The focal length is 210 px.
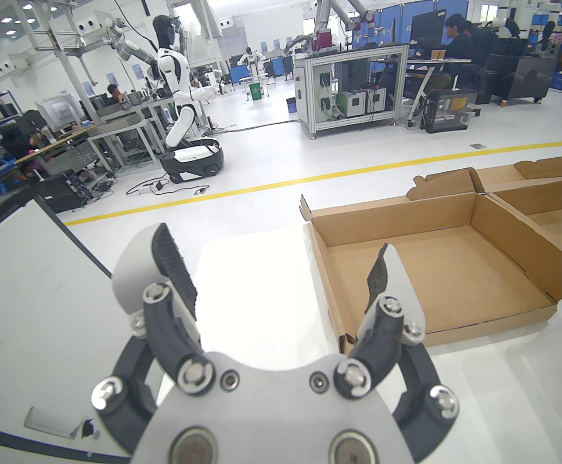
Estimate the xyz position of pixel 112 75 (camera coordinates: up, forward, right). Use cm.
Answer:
(329.4, 403.9, -333.9)

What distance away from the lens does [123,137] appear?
3.344 meters

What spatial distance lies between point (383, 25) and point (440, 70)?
93.4 cm

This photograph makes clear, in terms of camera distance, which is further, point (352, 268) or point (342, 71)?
point (342, 71)

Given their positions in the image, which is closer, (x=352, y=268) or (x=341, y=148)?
(x=352, y=268)

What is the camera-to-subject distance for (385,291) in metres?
0.088

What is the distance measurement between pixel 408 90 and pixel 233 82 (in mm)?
5259

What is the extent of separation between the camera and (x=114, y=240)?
1826 millimetres

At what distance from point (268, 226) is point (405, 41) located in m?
3.149

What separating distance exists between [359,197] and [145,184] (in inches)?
100.59

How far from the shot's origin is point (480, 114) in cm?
262.7

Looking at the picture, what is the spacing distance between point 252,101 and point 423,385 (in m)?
6.120

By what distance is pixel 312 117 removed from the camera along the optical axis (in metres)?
2.709

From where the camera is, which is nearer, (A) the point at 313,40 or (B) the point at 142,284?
(B) the point at 142,284

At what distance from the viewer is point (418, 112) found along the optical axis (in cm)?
261.7

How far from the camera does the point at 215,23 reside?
4.826 metres

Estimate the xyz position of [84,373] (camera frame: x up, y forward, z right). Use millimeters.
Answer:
(-297, 415, -406)

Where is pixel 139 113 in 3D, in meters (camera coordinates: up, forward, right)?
(1.828, 3.044, -2.025)

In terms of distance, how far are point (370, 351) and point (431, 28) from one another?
3421 mm

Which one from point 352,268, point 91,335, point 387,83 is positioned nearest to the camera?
point 352,268

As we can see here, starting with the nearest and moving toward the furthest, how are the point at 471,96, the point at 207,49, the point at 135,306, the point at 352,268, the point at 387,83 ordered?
the point at 135,306, the point at 352,268, the point at 471,96, the point at 387,83, the point at 207,49

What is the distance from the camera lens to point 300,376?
2.38 inches

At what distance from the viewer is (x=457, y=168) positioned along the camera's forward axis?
1.784 metres
